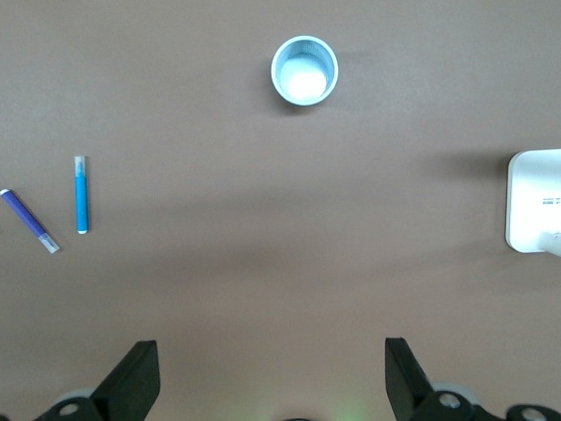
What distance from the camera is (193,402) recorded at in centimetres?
73.1

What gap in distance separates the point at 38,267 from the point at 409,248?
65.0 cm

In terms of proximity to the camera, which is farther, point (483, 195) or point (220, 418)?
point (220, 418)

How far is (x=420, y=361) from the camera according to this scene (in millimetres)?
685

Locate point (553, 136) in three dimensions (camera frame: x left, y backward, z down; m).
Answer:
(-0.440, -0.594, -0.119)

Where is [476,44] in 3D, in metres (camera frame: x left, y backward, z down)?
(-0.304, -0.576, -0.258)

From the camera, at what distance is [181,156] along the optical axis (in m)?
0.641

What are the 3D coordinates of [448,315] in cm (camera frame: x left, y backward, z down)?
(-29.5, -66.5, 18.6)

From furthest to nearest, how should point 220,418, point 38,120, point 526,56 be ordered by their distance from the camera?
point 220,418, point 38,120, point 526,56

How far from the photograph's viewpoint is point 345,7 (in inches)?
22.78

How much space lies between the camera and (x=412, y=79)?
593mm

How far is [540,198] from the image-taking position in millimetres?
604

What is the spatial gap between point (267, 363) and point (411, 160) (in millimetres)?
441

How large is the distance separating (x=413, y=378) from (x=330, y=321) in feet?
1.923

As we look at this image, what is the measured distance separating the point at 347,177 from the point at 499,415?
529 millimetres

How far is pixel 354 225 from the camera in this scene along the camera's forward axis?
2.116ft

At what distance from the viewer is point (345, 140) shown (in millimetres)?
618

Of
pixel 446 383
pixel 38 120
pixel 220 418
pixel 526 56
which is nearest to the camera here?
pixel 526 56

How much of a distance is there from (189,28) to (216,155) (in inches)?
7.91

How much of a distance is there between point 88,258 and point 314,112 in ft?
1.526

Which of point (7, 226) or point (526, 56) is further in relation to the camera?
point (7, 226)

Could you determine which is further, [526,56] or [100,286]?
[100,286]

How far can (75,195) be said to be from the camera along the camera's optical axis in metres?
0.666
